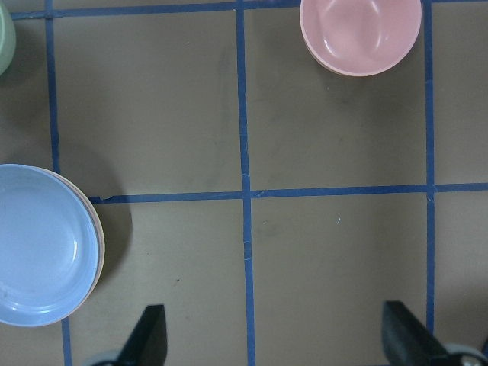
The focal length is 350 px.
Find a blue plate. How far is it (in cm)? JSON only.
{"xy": [38, 244], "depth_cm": 45.7}
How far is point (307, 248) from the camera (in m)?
0.46
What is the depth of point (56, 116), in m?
0.46
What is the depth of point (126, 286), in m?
0.47
